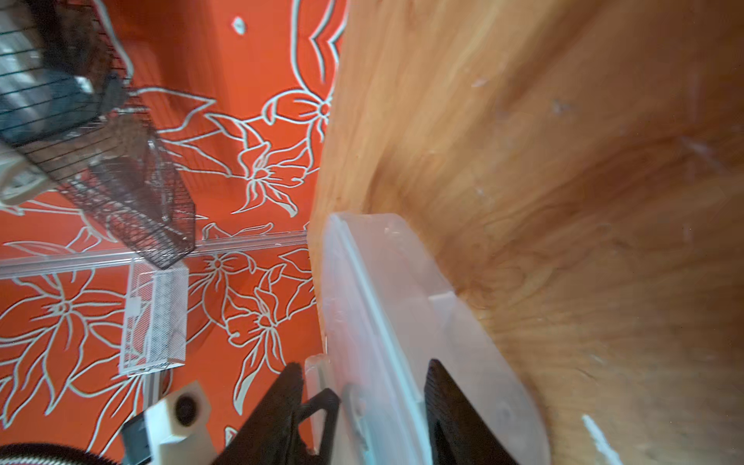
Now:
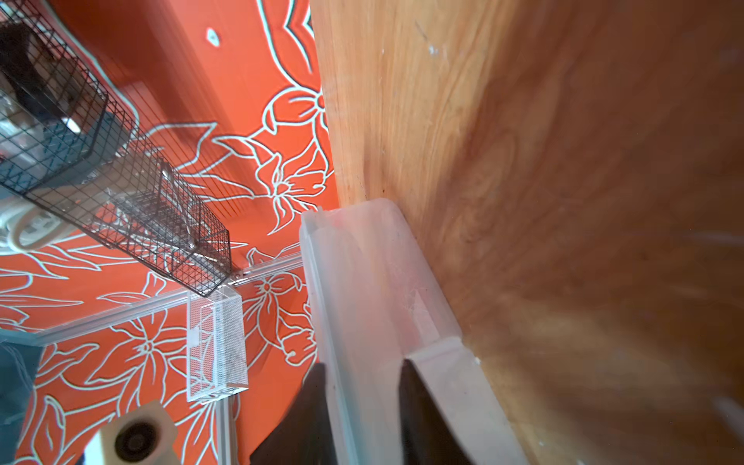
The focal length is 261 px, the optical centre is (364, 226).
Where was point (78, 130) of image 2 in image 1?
[90, 92]
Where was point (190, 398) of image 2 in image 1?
[123, 370]
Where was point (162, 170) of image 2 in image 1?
[149, 136]
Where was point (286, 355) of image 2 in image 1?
[230, 335]
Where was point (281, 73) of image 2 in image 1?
[295, 75]
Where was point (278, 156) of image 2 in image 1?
[267, 145]
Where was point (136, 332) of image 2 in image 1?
[50, 289]
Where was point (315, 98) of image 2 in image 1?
[319, 104]
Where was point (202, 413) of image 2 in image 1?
[126, 385]
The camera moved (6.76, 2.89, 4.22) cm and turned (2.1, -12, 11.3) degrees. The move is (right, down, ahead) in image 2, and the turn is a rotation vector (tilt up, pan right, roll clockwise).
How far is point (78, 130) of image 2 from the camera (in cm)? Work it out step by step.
In image 1: (90, 92)
Lens distortion: small, but non-square pixels can throw off triangulation
Depth ≈ 26.9 cm
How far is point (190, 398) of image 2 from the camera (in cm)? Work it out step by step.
In image 1: (123, 370)
Lens distortion: small, but non-square pixels can throw off triangulation
Depth ≈ 56.1 cm
